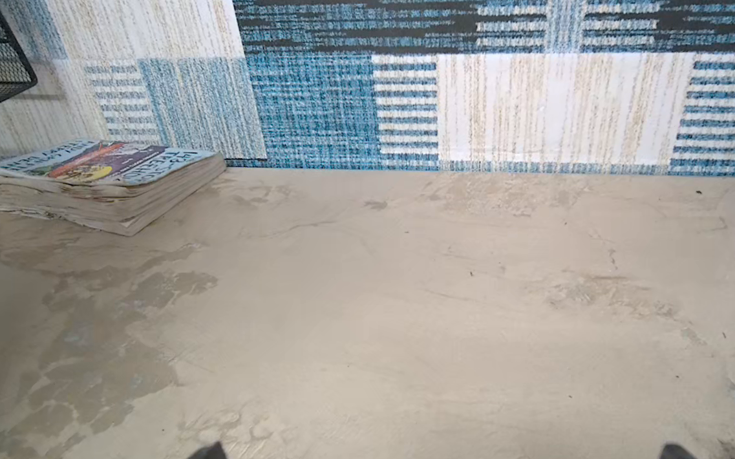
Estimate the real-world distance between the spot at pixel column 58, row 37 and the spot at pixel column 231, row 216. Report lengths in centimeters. 31.2 cm
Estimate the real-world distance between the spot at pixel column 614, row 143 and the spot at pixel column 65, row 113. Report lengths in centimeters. 65.1 cm
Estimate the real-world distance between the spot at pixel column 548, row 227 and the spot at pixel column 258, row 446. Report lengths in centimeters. 26.5 cm
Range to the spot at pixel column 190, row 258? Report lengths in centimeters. 38.8 cm
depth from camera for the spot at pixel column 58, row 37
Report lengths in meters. 0.555 m
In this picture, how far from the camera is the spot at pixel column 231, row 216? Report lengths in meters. 0.436 m
